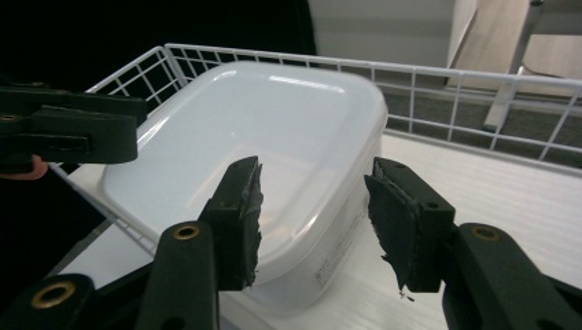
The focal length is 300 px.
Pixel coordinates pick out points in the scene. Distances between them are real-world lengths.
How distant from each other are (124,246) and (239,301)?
1.280 ft

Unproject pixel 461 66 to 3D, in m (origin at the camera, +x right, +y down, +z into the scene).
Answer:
(0.912, -0.521, 1.578)

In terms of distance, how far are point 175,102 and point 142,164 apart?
47 millimetres

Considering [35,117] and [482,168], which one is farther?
[482,168]

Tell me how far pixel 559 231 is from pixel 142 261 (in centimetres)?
46.5

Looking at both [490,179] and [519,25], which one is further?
[519,25]

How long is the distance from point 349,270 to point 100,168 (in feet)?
0.782

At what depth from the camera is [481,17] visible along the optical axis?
1.879 metres

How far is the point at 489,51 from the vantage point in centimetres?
161.8

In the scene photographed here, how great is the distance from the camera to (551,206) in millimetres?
153

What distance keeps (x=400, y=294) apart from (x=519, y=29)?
216.7 centimetres

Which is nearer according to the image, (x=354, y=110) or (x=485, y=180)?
(x=354, y=110)

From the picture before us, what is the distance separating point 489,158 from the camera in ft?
0.590

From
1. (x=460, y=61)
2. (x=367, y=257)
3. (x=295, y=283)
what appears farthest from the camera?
(x=460, y=61)

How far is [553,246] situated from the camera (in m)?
0.140

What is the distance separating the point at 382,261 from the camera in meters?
0.149

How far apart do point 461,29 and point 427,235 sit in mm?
1992

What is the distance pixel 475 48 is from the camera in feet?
5.442

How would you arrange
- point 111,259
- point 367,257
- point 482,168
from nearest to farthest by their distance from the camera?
point 367,257
point 482,168
point 111,259

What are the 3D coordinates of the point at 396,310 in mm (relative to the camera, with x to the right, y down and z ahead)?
(47, 65, 133)

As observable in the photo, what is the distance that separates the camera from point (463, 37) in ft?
5.667

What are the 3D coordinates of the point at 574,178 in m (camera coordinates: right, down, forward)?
(0.153, 0.007, 0.160)

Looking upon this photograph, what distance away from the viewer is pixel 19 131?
0.430 ft
